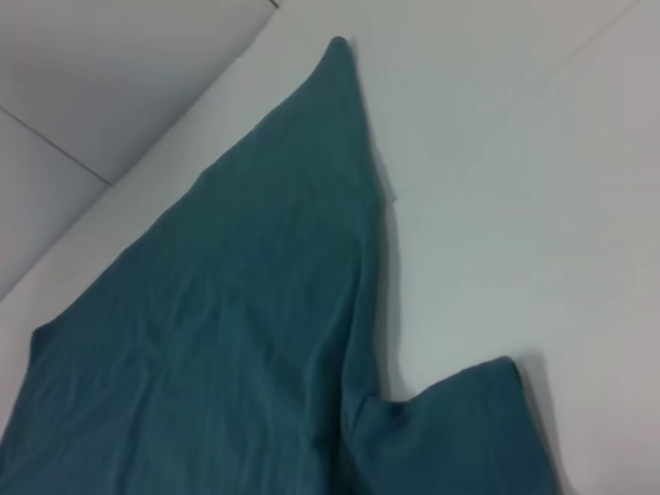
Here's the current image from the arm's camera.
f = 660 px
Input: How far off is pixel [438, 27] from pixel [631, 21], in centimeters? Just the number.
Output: 19
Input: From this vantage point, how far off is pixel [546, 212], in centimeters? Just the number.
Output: 30
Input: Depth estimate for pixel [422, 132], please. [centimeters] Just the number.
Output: 43
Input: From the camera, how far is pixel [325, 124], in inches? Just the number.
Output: 22
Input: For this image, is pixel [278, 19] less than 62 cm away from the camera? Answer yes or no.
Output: No
